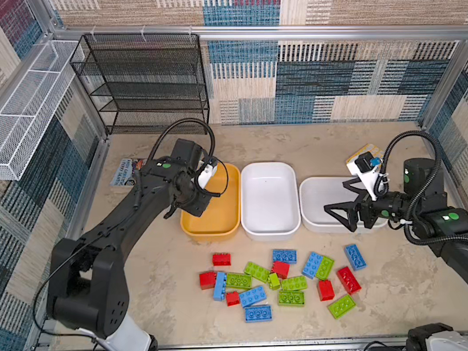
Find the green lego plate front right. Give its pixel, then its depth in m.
(343, 305), 0.830 m
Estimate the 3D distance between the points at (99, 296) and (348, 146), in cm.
94.9
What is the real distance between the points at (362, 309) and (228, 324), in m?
0.332
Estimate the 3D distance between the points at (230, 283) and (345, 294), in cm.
29.2
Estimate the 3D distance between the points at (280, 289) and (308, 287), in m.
0.073
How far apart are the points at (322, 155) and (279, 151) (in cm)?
14.5
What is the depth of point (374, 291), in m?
0.860
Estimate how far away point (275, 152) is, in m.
1.169
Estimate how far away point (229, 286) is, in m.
0.856
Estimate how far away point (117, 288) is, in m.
0.467
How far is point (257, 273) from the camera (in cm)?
88.0
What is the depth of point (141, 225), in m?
0.544
